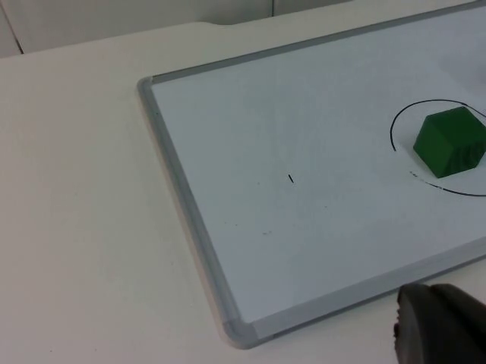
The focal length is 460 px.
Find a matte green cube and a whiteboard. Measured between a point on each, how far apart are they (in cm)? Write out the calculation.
Matte green cube: at (451, 139), depth ≈ 47.3 cm
Whiteboard: at (313, 219), depth ≈ 47.1 cm
Gap in the image plane ≈ 16.0 cm
Depth gap = 47.3 - 47.1 = 0.2 cm
Straight-line distance = √(gap in the image plane² + depth gap²) = √(16.0² + 0.2²) = 16.0 cm
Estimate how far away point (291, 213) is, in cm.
47.6
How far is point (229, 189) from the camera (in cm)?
49.9
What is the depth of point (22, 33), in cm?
66.3
